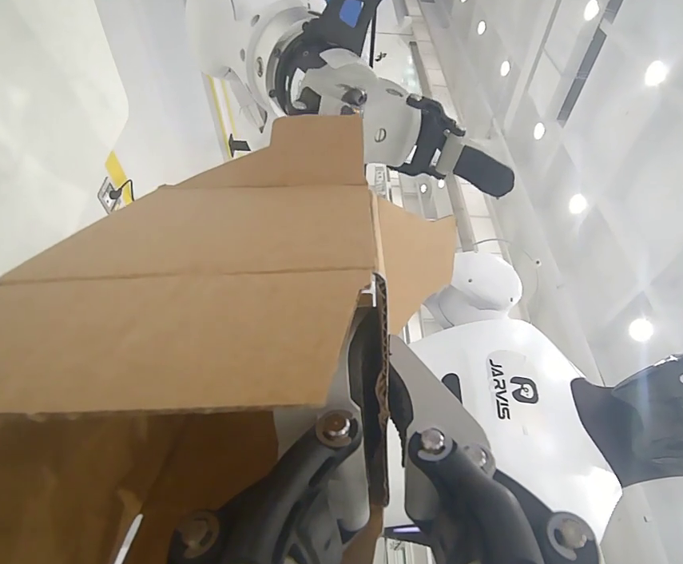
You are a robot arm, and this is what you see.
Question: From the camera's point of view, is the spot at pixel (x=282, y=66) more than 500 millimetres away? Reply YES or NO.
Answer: NO

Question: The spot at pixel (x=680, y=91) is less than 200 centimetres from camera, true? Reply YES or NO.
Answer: NO

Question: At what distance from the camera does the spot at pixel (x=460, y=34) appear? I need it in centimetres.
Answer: 667.8

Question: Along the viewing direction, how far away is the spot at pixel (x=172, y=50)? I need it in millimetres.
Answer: 2335

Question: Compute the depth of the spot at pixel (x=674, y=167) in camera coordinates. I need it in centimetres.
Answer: 342.4

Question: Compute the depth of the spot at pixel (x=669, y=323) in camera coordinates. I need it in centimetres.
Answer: 322.2

